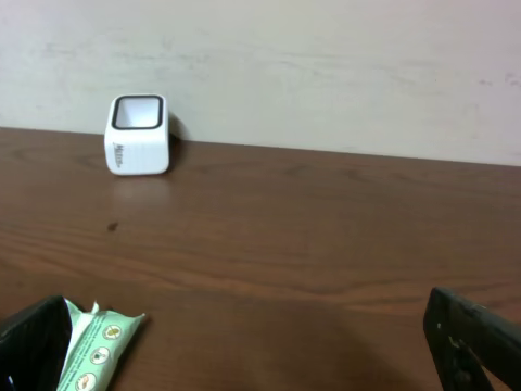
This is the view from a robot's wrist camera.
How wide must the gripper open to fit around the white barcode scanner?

Something like 8.8 cm.

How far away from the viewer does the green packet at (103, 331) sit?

25.4 cm.

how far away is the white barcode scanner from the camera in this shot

Maybe 48.7 cm.

